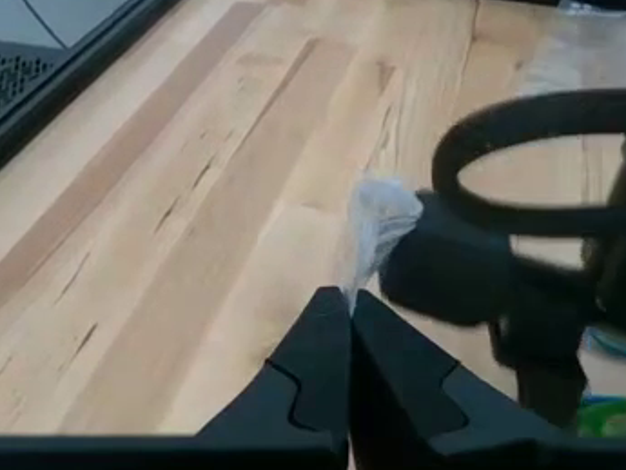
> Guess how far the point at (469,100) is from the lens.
43.4 centimeters.
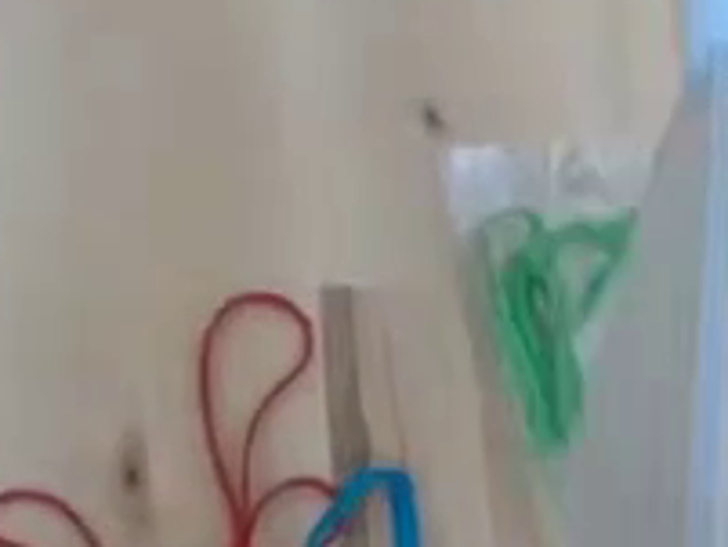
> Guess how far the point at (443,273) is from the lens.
35.1 centimeters.
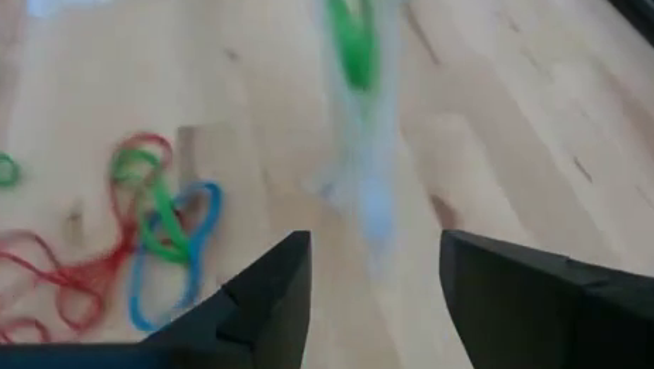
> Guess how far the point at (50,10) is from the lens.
31.6 centimeters.
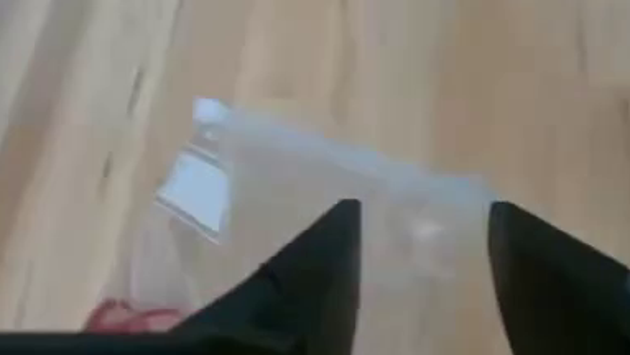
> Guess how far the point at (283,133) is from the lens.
22.0 centimeters.
